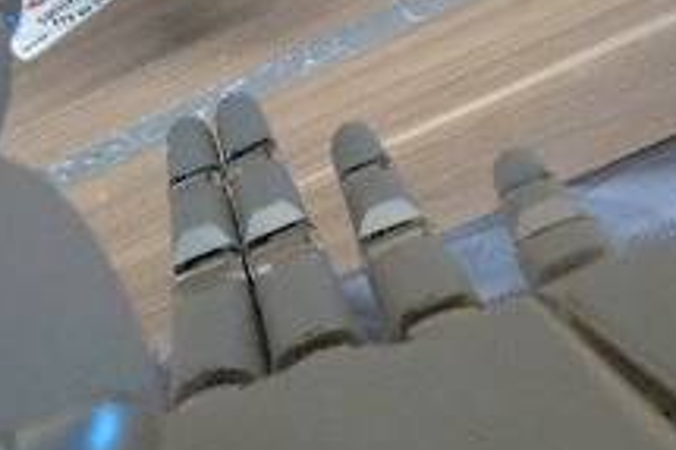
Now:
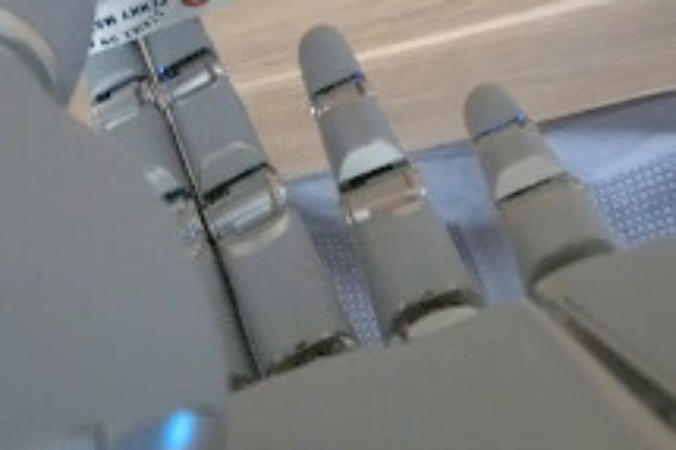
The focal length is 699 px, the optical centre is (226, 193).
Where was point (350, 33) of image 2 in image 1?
[377, 120]
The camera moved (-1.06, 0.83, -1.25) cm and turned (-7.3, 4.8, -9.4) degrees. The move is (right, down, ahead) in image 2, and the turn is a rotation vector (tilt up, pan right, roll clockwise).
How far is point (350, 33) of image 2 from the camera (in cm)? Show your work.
Match in image 1: (377, 120)
Lens distortion: small, but non-square pixels can throw off triangulation
Depth ≈ 33.2 cm
